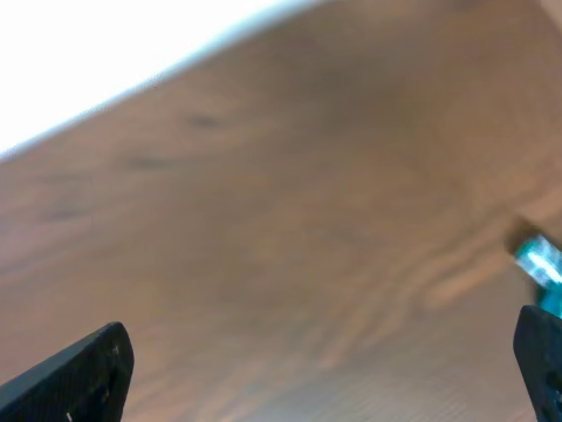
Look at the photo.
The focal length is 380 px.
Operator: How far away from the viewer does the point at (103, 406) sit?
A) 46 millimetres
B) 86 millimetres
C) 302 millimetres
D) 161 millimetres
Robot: B) 86 millimetres
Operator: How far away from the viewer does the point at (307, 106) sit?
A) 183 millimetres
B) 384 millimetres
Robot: B) 384 millimetres
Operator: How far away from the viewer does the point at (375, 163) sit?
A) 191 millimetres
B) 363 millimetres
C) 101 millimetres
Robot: B) 363 millimetres
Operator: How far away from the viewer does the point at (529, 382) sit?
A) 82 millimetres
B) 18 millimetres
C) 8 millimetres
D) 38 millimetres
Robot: A) 82 millimetres
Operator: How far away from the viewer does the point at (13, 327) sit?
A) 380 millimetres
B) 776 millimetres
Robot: A) 380 millimetres
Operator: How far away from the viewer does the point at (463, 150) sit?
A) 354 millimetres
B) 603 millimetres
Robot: A) 354 millimetres
